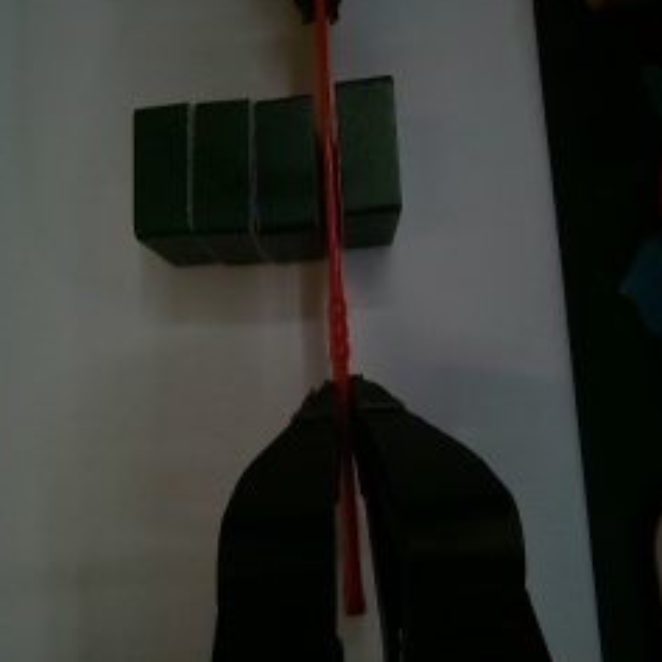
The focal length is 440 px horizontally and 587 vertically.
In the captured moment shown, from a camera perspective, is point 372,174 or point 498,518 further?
point 372,174

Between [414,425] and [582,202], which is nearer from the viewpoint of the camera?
[414,425]

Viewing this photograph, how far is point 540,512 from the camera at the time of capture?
0.160m

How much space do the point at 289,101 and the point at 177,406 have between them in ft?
0.307

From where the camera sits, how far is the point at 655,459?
0.162 metres

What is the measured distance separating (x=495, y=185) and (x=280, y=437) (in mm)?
120

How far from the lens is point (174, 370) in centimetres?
16.9

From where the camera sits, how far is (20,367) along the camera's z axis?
171 mm

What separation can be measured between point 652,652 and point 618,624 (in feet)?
0.043

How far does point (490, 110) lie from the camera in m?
0.172

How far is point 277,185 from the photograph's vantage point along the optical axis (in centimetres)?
14.1

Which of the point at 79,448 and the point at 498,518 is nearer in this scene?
the point at 498,518

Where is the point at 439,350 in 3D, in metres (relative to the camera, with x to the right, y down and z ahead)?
(0.041, 0.006, 0.166)

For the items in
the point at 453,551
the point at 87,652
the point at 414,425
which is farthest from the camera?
the point at 87,652

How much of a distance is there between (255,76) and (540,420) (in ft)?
0.492

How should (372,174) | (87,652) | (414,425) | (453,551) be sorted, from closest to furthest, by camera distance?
(453,551) → (414,425) → (372,174) → (87,652)

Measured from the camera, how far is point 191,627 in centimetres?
16.1

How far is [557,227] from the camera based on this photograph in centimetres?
16.9

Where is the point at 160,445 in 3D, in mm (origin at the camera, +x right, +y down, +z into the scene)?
(-66, 33, 167)

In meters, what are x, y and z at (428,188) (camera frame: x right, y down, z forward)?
(0.038, -0.041, 0.171)

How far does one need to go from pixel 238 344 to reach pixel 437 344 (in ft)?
0.249

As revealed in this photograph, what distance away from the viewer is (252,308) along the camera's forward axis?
0.555 ft

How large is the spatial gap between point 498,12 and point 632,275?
0.094m
